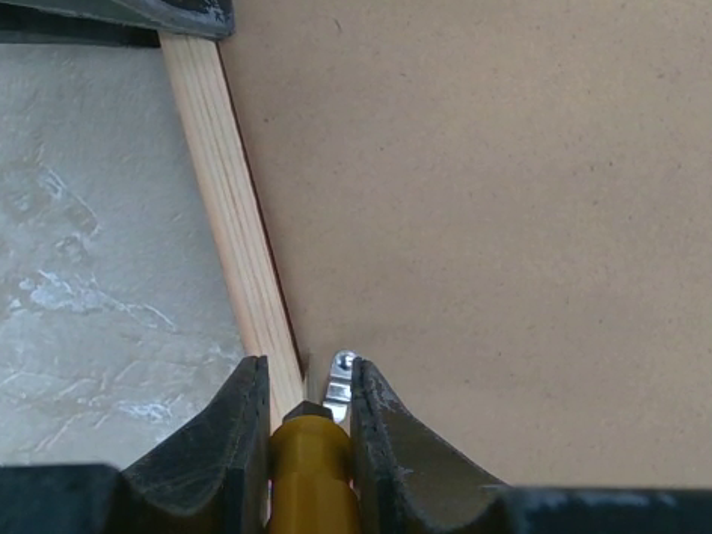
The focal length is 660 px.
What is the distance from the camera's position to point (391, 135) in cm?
19.2

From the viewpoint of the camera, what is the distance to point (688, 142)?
0.667ft

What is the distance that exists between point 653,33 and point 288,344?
5.58 inches

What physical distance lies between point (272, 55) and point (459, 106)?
5.6 centimetres

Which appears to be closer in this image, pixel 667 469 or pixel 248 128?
pixel 248 128

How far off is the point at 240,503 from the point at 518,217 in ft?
0.49

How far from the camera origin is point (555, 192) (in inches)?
7.92

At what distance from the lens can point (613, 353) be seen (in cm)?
21.3

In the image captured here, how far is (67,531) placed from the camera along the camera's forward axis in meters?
0.03

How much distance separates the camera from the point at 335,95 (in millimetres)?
188

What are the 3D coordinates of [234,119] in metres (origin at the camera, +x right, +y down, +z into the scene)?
(-0.034, -0.042, 0.183)

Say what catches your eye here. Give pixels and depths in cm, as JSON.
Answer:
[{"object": "rail", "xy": [222, 178], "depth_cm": 18.3}, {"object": "yellow tool handle", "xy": [316, 510], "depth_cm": 9.7}, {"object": "board", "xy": [576, 165], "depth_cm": 20.0}]

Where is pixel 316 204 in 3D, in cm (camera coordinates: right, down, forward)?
(-1.2, -1.9, 19.4)

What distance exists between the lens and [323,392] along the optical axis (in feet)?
0.67

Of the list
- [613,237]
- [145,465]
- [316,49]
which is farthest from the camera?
[613,237]

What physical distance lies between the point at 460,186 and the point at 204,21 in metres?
0.09

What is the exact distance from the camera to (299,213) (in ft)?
0.64

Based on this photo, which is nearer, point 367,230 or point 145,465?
point 145,465
